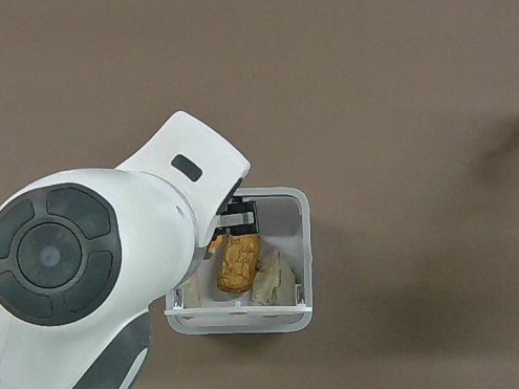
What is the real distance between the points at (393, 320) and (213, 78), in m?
0.36
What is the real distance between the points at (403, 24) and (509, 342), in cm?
40.4
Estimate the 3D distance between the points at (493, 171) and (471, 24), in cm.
18.4
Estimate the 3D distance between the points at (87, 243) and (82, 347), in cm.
6.2
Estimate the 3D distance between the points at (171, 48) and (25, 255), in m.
0.58
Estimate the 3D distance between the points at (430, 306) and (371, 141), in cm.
21.0
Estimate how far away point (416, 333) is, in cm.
84.2
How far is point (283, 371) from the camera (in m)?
0.84
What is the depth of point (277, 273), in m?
0.80
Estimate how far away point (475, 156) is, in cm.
87.2
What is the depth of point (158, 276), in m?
0.39
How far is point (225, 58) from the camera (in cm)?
88.1
